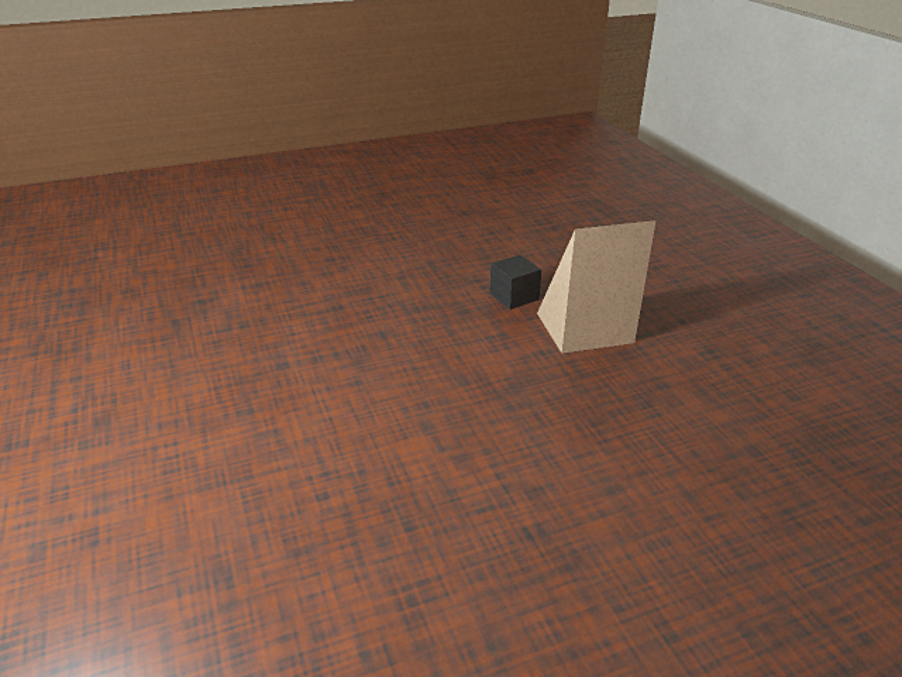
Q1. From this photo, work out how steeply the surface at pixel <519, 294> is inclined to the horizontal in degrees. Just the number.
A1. 90

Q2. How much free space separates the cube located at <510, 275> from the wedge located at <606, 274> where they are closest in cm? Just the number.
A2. 1.9

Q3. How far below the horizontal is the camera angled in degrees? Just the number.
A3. 35

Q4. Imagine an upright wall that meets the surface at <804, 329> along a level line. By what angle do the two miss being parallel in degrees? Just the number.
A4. 90

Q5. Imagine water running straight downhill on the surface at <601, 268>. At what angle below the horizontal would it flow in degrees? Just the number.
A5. 90

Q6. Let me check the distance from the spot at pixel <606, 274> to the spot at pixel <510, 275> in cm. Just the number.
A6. 11.6

